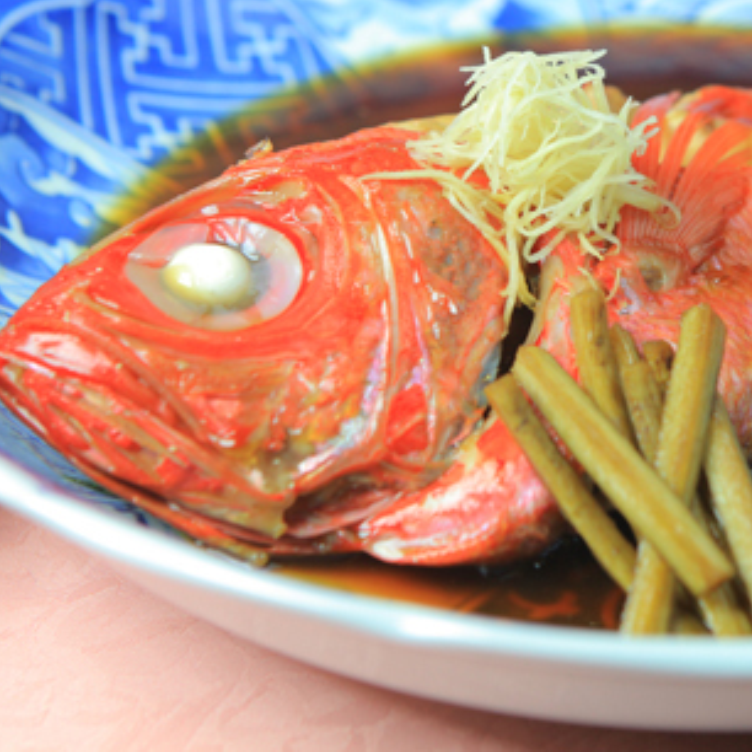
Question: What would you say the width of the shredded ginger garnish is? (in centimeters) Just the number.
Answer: 4.6

